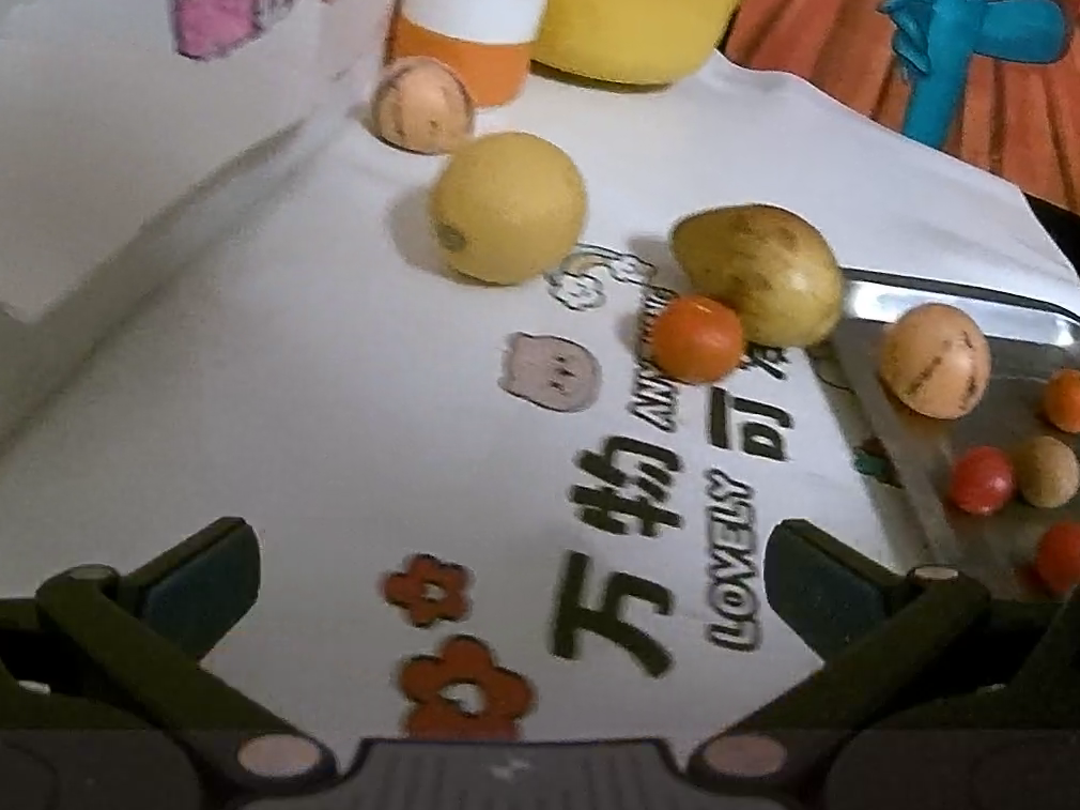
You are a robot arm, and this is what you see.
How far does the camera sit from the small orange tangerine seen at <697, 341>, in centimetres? Roughly 26.0 centimetres
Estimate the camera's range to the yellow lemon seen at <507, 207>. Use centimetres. Roughly 26.6 centimetres
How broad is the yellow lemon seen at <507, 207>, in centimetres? Roughly 5.6 centimetres
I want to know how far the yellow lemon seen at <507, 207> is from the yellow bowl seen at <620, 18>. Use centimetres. Roughly 24.3 centimetres
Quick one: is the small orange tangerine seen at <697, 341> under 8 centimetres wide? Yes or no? Yes
